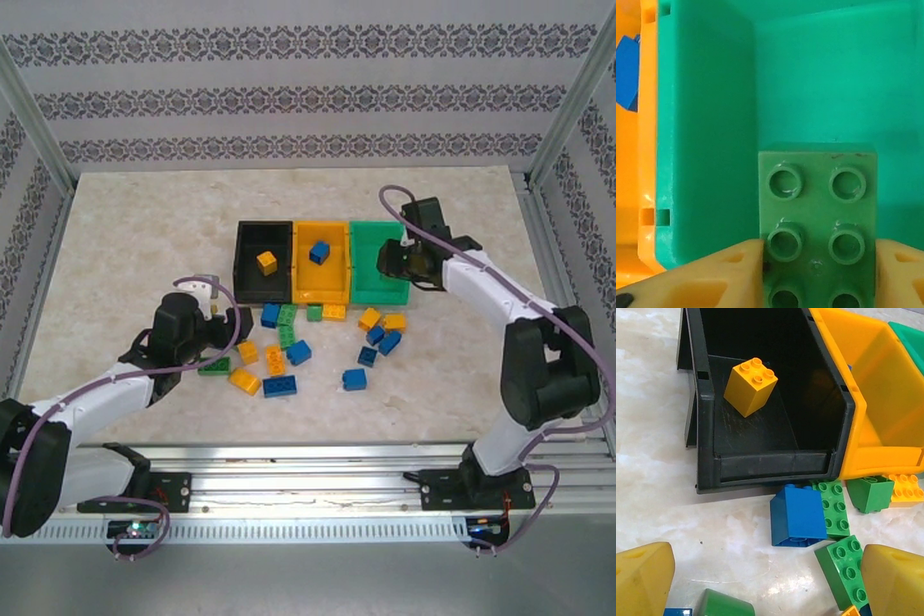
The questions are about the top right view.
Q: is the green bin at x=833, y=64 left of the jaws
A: no
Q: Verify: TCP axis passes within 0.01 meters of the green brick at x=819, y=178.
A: no
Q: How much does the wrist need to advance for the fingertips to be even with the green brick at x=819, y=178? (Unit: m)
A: 0.006 meters
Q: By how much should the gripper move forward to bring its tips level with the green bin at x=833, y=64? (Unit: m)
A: 0.133 meters
